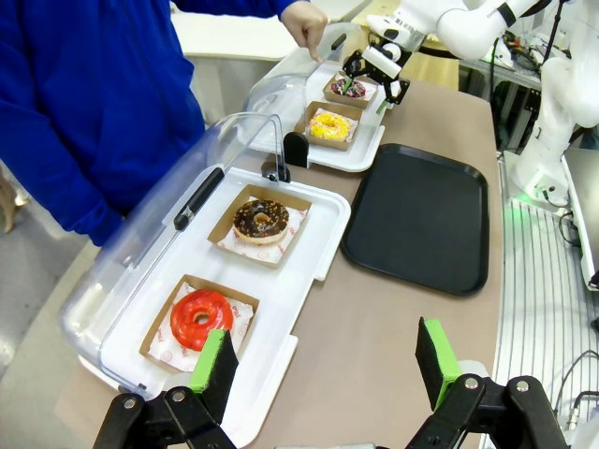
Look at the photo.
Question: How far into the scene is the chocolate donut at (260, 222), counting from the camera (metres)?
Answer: 0.569 metres

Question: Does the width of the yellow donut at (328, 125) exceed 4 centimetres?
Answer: yes

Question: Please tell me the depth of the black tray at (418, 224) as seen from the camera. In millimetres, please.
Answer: 602 millimetres

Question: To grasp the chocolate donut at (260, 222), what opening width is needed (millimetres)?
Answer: 90 millimetres

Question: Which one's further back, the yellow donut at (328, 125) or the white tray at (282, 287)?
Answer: the yellow donut

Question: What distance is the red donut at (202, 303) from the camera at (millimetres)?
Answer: 462 millimetres

